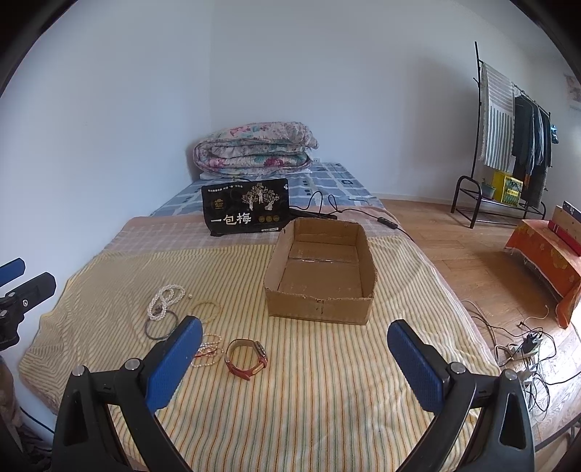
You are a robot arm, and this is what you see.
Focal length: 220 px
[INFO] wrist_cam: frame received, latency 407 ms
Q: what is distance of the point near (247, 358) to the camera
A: Somewhere near 0.289 meters.
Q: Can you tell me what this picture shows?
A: A gripper with blue-padded fingers is held over a striped mat in a room, where several loop-shaped accessories lie near an open brown box and a black bag, with folded bedding behind them.
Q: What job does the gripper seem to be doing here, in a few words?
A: Probably putting accessories into a box
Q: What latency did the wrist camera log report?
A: The log reported a latency of 407 ms.
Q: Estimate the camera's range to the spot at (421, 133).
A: Roughly 1.488 meters from the viewpoint.
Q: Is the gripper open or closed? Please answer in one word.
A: Open
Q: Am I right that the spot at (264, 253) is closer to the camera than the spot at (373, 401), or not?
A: No.
